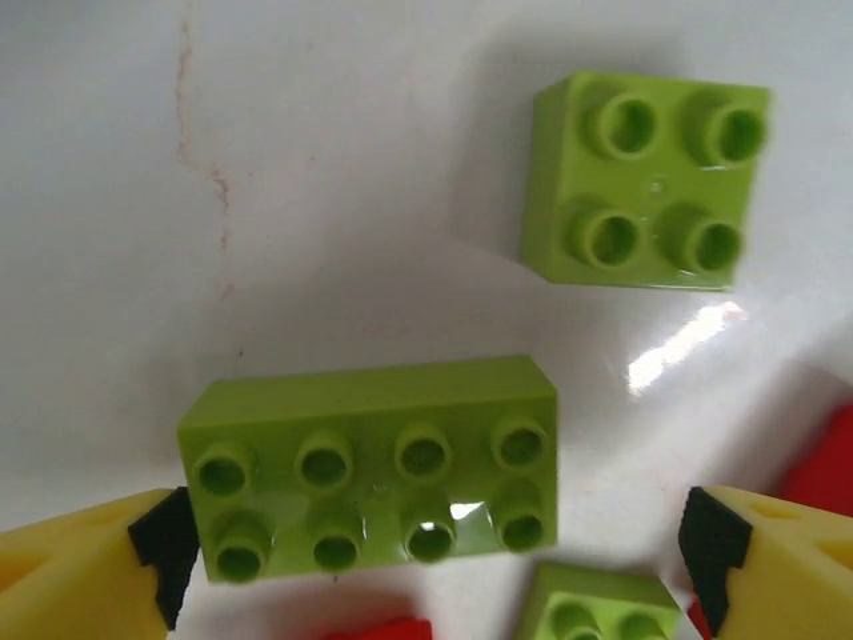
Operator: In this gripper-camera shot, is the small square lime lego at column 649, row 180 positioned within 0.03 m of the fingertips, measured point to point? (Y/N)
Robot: N
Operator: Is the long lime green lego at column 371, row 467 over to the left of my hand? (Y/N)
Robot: Y
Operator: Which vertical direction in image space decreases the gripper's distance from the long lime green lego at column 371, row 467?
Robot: up
